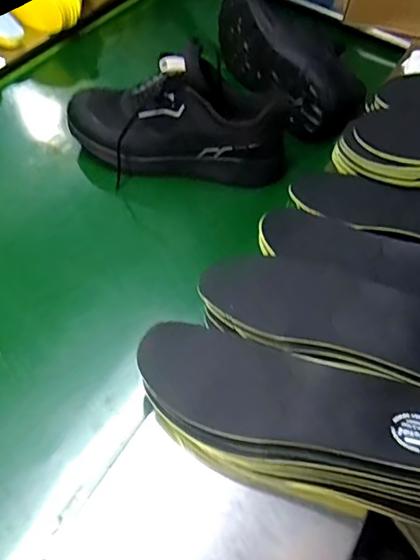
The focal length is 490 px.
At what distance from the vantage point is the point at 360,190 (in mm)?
688

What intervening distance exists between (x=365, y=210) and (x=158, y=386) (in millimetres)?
397

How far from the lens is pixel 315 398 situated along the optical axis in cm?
46.6

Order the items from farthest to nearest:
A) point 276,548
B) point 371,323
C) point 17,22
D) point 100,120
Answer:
point 17,22, point 100,120, point 371,323, point 276,548

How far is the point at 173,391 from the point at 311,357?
0.464 feet

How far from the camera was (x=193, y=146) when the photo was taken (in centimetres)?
70.4

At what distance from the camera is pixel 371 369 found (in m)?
0.469

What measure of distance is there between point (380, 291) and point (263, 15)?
558 millimetres

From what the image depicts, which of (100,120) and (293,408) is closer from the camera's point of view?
(293,408)

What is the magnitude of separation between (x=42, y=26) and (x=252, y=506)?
33.93 inches

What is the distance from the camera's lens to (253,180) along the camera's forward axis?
73.1 centimetres

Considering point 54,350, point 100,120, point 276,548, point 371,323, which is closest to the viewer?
point 276,548

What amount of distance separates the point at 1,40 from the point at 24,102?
0.134m

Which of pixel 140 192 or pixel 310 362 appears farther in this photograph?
pixel 140 192

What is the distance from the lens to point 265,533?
0.462 metres

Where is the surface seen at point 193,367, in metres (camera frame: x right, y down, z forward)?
(-0.016, 0.087, 0.487)

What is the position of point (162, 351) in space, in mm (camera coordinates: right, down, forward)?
(-48, 72, 495)

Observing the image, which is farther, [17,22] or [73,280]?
[17,22]

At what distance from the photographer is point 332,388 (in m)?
0.468

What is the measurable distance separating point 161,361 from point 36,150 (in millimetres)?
443

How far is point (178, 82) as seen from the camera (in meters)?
0.655

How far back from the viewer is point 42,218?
68.7 centimetres

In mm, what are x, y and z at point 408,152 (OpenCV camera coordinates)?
(264, -169, 645)
